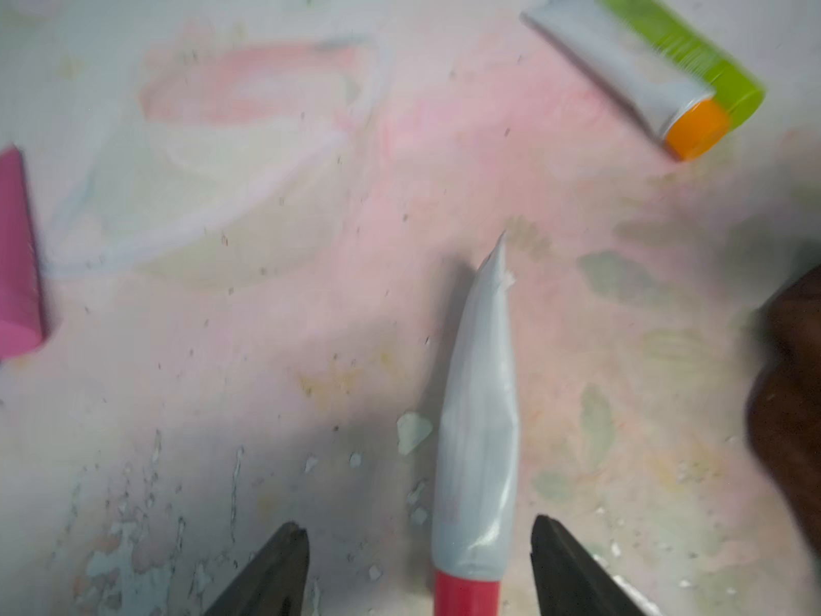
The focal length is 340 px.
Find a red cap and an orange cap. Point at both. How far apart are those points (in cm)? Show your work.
Red cap: at (462, 597), depth ~ 13.6 cm
Orange cap: at (701, 127), depth ~ 20.7 cm
Offset across the image ~ 26.1 cm
Depth offset = 20.7 - 13.6 = 7.1 cm
Distance = sqrt(offset across the image**2 + depth offset**2) = sqrt(26.1**2 + 7.1**2) = 27.0 cm
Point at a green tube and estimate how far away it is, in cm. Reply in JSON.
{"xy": [691, 52], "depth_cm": 22.5}
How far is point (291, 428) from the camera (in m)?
0.178
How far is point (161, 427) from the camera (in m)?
0.178
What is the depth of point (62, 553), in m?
0.161
